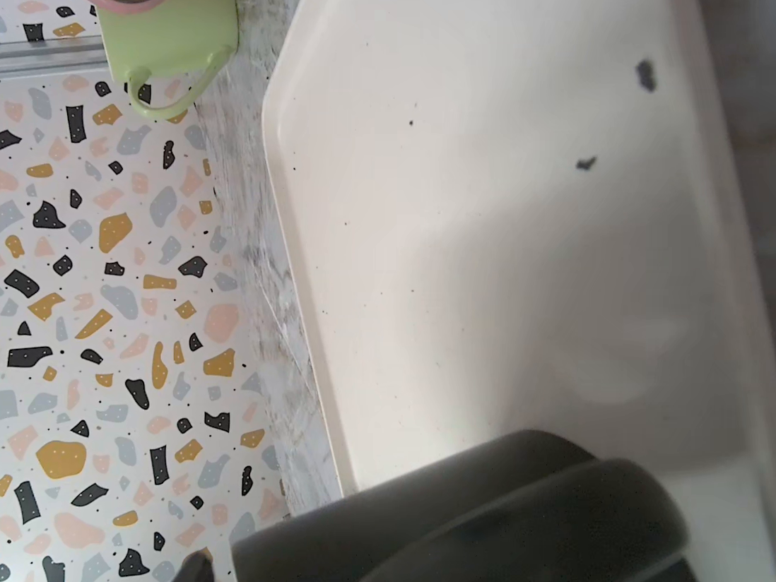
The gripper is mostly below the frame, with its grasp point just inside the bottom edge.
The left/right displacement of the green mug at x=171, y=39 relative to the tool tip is 10.8 cm to the left.
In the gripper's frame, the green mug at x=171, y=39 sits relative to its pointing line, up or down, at 9.4 cm up.
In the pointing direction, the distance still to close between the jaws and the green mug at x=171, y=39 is 34.9 cm.
